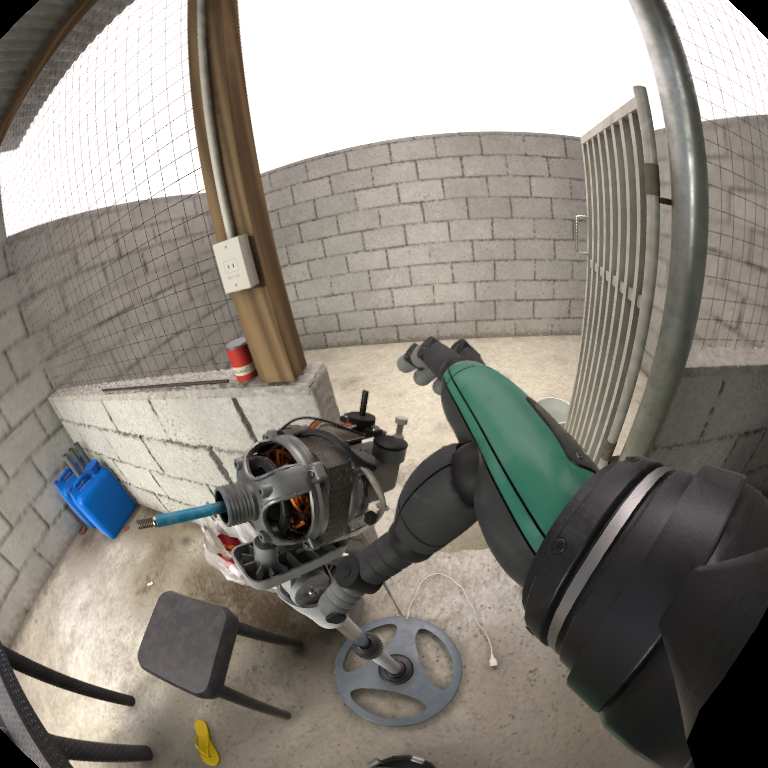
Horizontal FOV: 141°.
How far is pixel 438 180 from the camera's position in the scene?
2.39 m

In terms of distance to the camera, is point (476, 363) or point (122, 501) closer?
point (476, 363)

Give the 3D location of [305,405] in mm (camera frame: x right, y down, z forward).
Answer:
(-190, 52, 735)

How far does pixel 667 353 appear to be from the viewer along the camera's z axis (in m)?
0.48

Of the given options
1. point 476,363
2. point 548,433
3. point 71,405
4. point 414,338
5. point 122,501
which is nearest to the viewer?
point 548,433

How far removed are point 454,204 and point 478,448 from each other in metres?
2.99

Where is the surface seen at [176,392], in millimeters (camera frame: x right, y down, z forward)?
(-630, 26, 799)

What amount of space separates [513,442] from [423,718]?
42.08 inches

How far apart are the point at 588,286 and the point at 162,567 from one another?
2270 millimetres

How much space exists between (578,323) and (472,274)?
129.6 centimetres

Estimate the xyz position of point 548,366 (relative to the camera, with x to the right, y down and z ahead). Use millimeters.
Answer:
(1452, -154, 2481)

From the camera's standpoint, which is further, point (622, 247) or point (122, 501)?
point (122, 501)

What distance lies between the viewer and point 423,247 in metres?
2.76

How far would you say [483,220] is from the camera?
2521 millimetres

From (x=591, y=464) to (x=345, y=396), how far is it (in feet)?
8.29

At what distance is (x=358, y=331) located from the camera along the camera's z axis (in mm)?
3356

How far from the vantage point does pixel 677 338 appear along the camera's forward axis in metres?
0.44

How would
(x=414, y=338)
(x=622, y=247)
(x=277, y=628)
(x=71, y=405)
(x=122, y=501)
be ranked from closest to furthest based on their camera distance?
(x=622, y=247) < (x=277, y=628) < (x=71, y=405) < (x=122, y=501) < (x=414, y=338)

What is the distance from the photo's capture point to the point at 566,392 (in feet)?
6.97

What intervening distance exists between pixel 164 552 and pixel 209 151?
170.2cm

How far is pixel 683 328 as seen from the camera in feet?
1.40

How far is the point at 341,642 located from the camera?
0.81 meters

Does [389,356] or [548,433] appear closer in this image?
[548,433]
